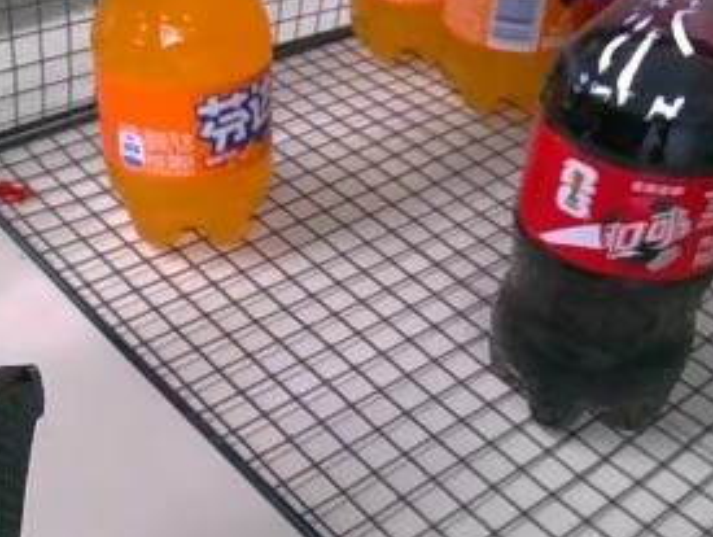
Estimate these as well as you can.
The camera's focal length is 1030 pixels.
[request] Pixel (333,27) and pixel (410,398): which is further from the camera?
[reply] Pixel (333,27)
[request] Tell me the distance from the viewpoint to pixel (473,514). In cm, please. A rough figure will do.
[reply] Approx. 29 centimetres
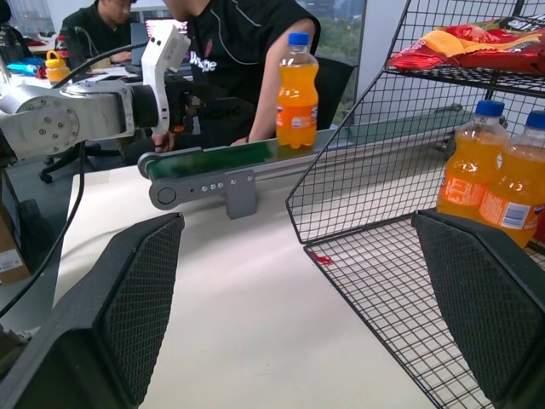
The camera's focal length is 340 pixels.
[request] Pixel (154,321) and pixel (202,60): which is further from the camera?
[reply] Pixel (202,60)
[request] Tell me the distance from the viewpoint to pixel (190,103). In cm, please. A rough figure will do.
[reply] Approx. 40 centimetres
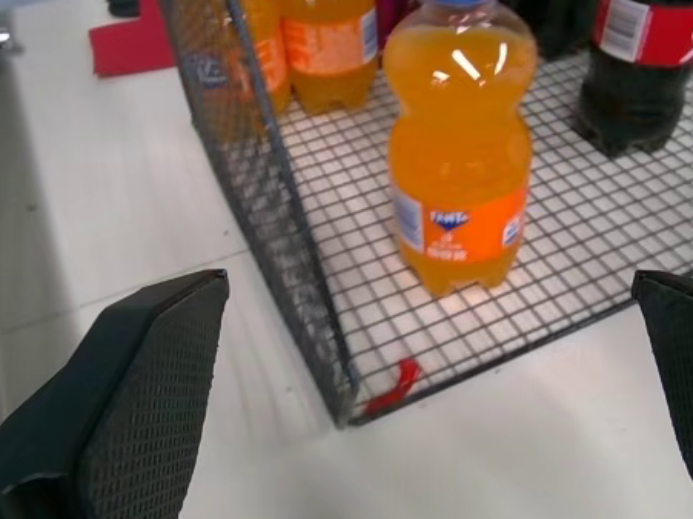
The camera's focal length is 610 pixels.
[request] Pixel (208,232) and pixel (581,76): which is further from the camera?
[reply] Pixel (581,76)
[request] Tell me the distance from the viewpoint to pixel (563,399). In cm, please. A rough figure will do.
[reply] Approx. 25 centimetres
